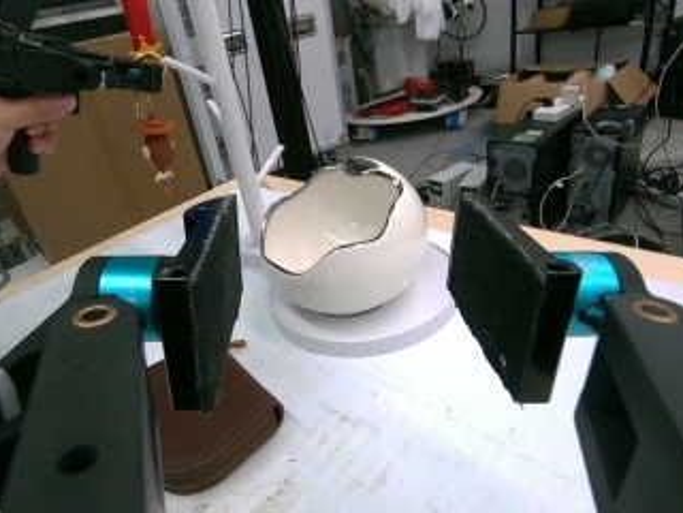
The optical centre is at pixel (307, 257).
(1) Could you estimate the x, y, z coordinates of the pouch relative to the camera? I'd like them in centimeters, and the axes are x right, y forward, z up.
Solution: (-5.8, 27.3, -11.0)
